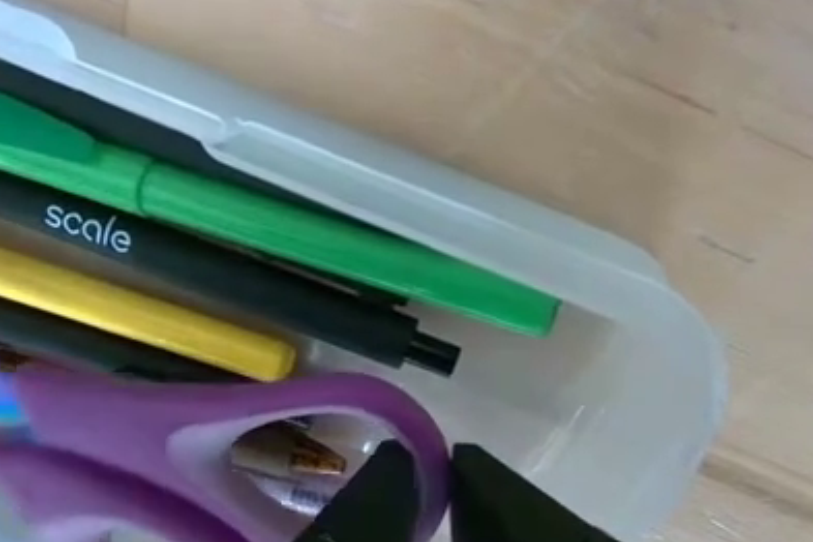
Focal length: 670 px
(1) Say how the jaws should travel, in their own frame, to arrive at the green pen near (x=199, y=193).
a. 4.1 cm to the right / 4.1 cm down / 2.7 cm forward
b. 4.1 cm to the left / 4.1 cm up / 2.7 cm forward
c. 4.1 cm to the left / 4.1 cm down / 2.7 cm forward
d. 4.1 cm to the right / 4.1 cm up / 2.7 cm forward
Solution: b.
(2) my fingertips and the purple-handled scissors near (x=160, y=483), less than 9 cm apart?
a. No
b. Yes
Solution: b.
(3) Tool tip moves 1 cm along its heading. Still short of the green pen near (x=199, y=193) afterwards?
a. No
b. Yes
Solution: b.
